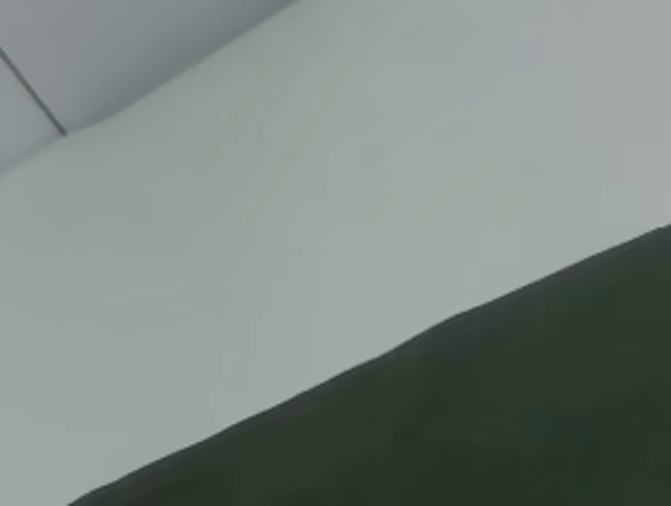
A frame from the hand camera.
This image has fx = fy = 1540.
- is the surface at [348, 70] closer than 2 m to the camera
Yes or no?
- Yes.
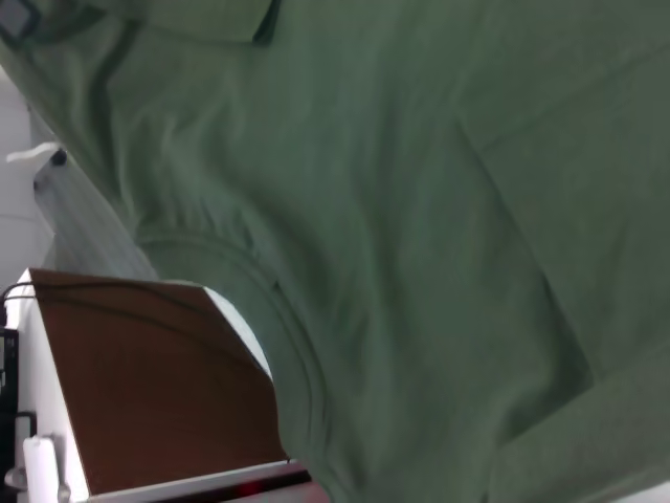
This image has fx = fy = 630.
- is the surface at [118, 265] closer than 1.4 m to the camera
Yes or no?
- No.
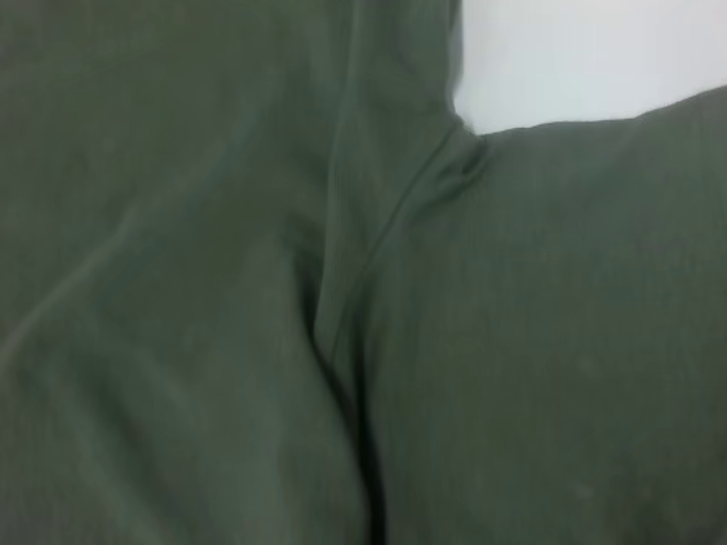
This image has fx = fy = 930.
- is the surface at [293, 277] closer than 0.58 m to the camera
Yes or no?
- Yes.
